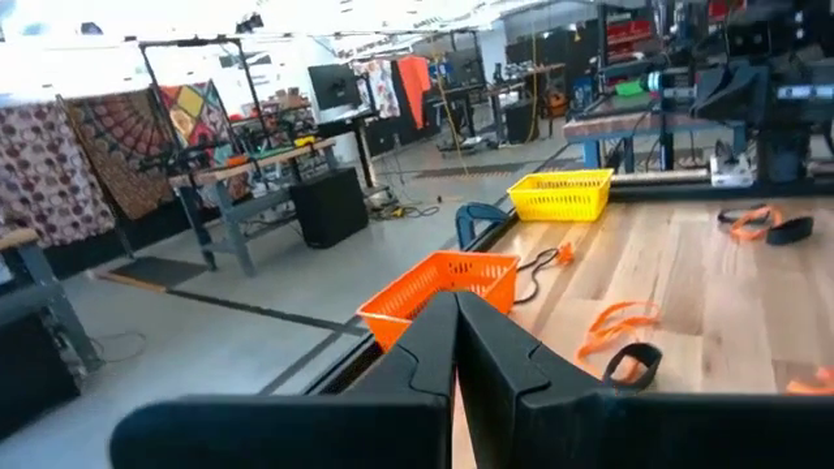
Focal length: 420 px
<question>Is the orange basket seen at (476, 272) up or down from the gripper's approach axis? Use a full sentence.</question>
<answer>To aim directly at the orange basket seen at (476, 272), the end effector must shift, in its own frame, down.</answer>
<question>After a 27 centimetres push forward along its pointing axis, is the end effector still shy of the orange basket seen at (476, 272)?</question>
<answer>Yep.</answer>
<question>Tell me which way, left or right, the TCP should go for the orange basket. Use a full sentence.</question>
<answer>Horizontally, the orange basket is offset from the gripper to the right.</answer>
